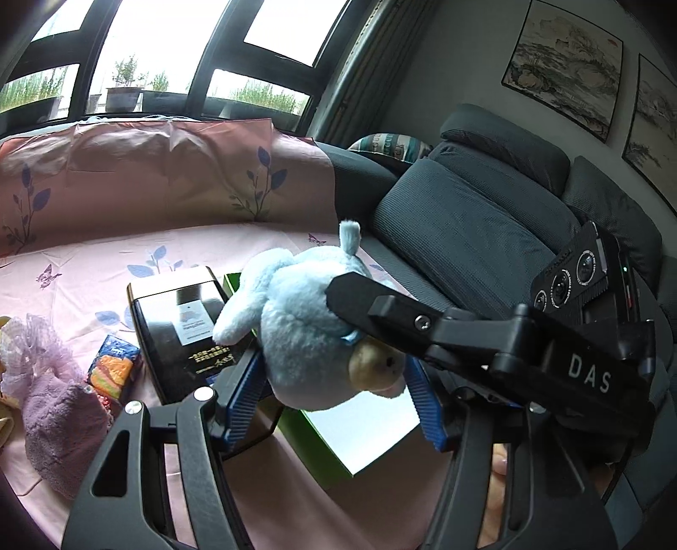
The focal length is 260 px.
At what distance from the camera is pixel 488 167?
0.782m

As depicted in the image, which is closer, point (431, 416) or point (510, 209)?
point (431, 416)

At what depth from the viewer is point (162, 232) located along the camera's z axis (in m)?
0.424

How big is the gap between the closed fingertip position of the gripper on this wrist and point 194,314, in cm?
12.3

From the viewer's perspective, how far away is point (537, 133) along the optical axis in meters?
0.770

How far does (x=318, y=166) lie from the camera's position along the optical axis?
0.683 metres

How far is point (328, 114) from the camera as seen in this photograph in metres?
1.078

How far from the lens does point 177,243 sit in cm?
41.5

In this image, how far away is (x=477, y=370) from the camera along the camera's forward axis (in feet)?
0.217

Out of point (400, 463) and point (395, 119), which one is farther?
point (395, 119)

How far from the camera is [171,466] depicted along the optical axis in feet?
0.514

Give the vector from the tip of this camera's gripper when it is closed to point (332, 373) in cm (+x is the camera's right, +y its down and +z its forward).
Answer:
(-0.2, 0.4, -3.2)

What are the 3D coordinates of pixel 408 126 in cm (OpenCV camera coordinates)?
(37.5, -80.4, 118.8)

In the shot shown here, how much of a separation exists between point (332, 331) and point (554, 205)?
0.990m

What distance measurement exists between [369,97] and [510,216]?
2.997ft

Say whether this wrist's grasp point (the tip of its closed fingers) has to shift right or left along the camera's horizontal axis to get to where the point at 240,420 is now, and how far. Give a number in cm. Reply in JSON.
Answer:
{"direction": "left", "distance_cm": 3.4}

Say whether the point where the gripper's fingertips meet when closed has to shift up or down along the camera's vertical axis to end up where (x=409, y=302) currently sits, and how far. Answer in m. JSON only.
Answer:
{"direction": "up", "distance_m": 0.026}

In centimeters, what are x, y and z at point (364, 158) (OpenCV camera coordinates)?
(9.5, -44.9, 91.0)

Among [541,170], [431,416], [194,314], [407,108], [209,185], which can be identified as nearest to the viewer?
[431,416]

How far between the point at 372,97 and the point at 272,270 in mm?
1364

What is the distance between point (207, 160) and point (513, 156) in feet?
3.245

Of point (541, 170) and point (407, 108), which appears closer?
point (541, 170)

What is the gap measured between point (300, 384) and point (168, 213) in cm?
52.2

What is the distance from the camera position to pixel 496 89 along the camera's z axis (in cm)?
83.6

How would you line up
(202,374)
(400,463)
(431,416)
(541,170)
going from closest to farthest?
(431,416) → (202,374) → (400,463) → (541,170)

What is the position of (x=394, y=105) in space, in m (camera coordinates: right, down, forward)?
(0.316, -0.969, 1.210)

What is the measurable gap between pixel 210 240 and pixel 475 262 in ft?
2.235
